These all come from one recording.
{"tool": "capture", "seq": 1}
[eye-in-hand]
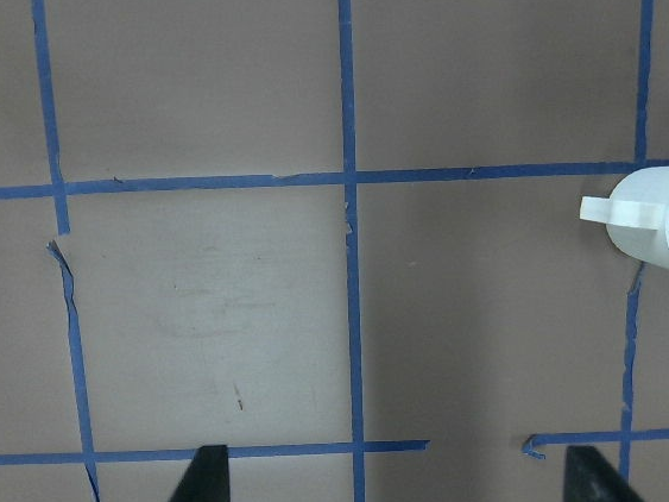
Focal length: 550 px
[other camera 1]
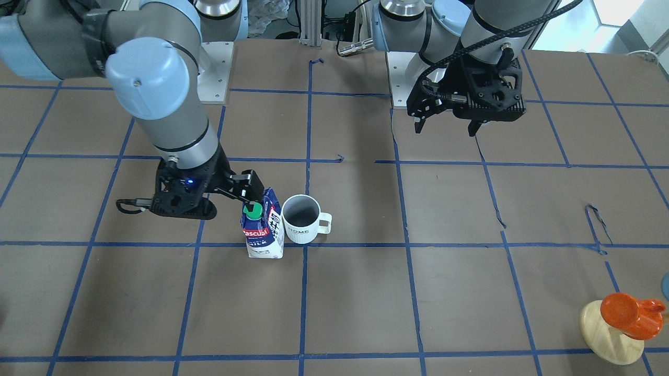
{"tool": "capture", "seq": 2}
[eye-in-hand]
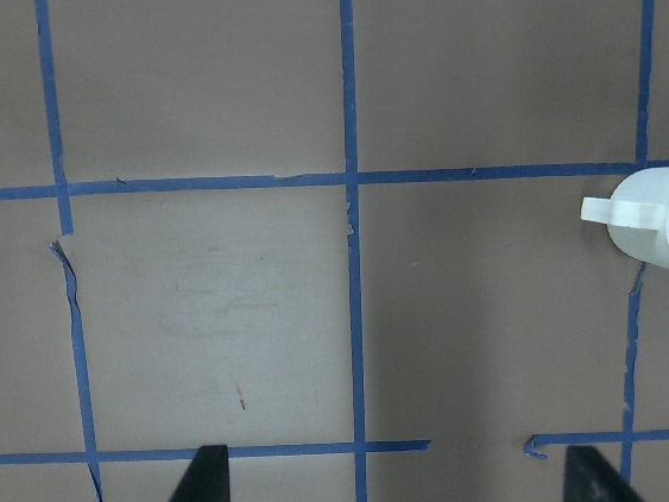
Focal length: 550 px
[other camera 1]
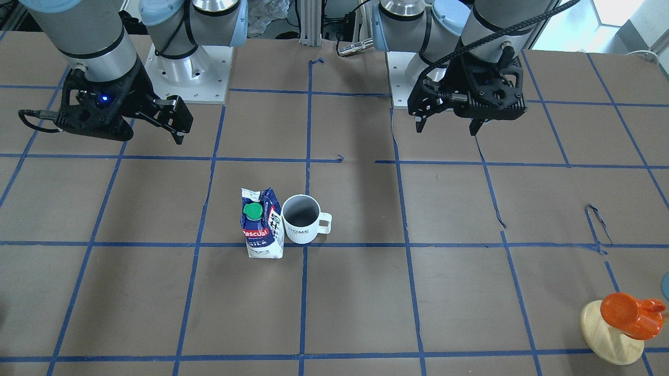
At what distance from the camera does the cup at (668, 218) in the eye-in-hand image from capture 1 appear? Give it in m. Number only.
0.358
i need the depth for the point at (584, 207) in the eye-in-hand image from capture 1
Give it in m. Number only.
0.429
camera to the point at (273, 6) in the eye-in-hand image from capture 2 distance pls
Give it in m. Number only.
0.438
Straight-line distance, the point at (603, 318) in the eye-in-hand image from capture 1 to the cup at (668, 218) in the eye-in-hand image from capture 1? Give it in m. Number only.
0.136
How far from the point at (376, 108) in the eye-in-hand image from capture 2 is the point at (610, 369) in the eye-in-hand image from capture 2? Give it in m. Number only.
0.304
